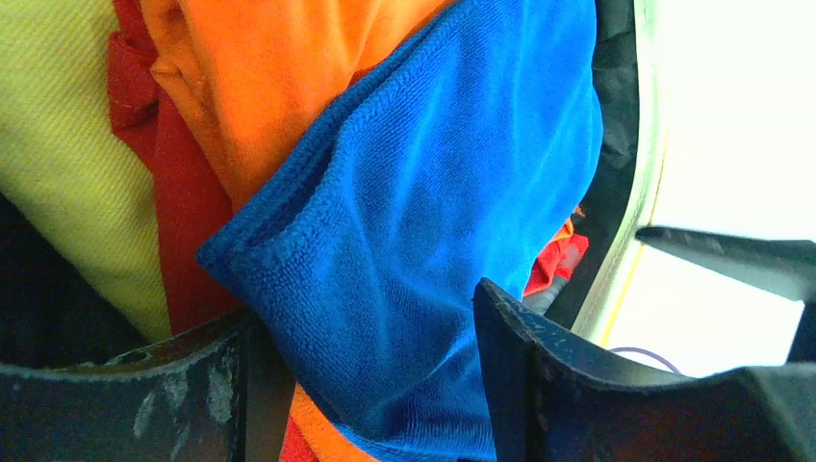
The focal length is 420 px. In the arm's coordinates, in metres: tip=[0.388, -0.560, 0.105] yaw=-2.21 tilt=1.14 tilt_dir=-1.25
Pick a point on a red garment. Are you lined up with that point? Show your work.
Red garment: at (559, 257)
Spot straight below the gripper: (389, 282)
Offset right in the image: about 0.170 m
Offset up in the image: about -0.004 m
Image right, in the arm's axes = (cos(yaw), sin(yaw)) = (cos(-2.21), sin(-2.21)) = (-0.597, -0.803)
Image up, in the arm's axes = (-sin(yaw), cos(yaw)) = (0.803, -0.597)
Move = offset right * image right + offset up * image up = 0.170 * (-0.597, -0.803) + (-0.004) * (0.803, -0.597) = (-0.105, -0.134) m
Target = tip + move = (0.388, -0.560) + (-0.105, -0.134) = (0.283, -0.694) m
Length of the move = sqrt((-0.105)^2 + (-0.134)^2) = 0.170 m
Lined up (within 0.02 m)? 0.170 >= 0.02, so no
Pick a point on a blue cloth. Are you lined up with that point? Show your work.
Blue cloth: at (423, 192)
Spot straight below the gripper: (389, 282)
Offset right in the image: about 0.013 m
Offset up in the image: about 0.033 m
Image right, in the arm's axes = (cos(yaw), sin(yaw)) = (cos(-2.21), sin(-2.21)) = (-0.597, -0.803)
Image up, in the arm's axes = (-sin(yaw), cos(yaw)) = (0.803, -0.597)
Move = offset right * image right + offset up * image up = 0.013 * (-0.597, -0.803) + 0.033 * (0.803, -0.597) = (0.019, -0.030) m
Target = tip + move = (0.388, -0.560) + (0.019, -0.030) = (0.407, -0.590) m
Length of the move = sqrt(0.019^2 + (-0.030)^2) = 0.036 m
Lined up (within 0.02 m)? 0.036 >= 0.02, so no
